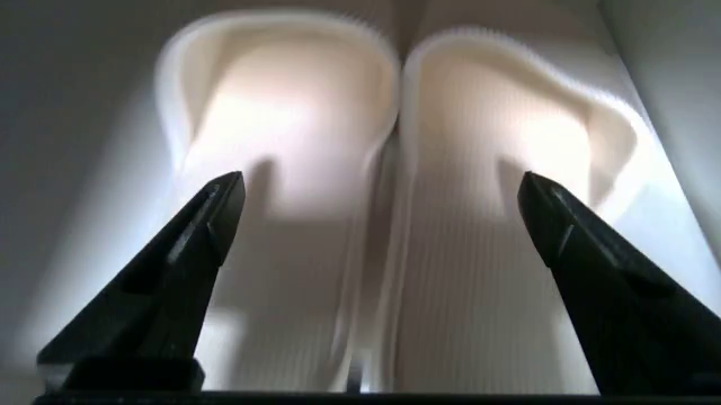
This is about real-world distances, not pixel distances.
If I drew a straight line from the spot at pixel (94, 285) to the spot at pixel (38, 324), how long would it be? Roughly is fine. Tell me briefly.
1 inch or so.
What distance is the spot at pixel (38, 324) from the camera at? Roughly is fine. Answer in a sentence.
The spot at pixel (38, 324) sits about 6 inches away.
Where along the depth axis is the spot at pixel (19, 350), counting from the camera? Roughly is fine. Answer in a sentence.
The camera is 6 inches from the spot at pixel (19, 350).
